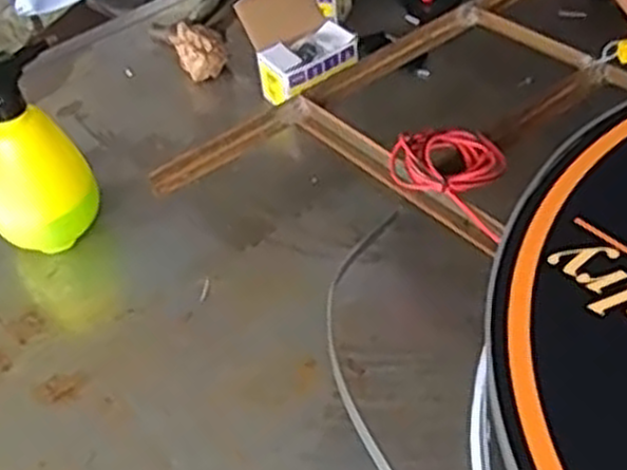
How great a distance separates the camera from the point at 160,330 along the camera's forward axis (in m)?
0.999

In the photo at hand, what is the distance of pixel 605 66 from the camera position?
1.099 metres

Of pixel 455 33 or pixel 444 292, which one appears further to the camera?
pixel 455 33

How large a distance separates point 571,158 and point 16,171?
2.124 feet

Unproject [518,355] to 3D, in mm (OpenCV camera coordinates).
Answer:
(174, 102, 727)

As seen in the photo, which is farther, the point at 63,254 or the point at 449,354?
the point at 63,254

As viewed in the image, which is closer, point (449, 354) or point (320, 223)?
point (449, 354)

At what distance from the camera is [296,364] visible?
931mm

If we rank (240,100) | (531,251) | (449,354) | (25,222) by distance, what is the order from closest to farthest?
(531,251), (449,354), (25,222), (240,100)

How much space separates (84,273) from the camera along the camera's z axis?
3.715ft

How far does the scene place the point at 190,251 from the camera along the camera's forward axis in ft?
3.918

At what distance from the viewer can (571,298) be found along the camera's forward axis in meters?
0.775

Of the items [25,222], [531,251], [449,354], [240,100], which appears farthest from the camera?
[240,100]

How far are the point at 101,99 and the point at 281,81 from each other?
0.337m

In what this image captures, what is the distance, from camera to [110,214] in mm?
1157

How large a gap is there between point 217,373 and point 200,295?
12.5 cm

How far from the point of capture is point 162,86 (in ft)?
4.563

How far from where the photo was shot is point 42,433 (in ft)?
2.997

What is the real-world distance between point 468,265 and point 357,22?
64.8 cm

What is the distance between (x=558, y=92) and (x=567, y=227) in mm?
338

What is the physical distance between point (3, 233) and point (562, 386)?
2.313 ft

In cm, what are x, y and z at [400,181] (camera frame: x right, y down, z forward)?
(10.4, -6.4, 101.9)

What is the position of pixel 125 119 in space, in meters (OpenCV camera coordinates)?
(-0.294, -0.179, 1.309)
